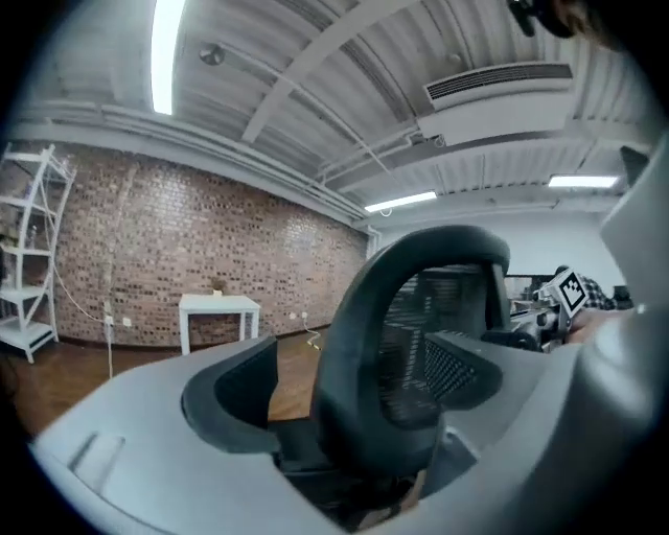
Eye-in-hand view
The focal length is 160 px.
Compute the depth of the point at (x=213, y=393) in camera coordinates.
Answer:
3.3 centimeters
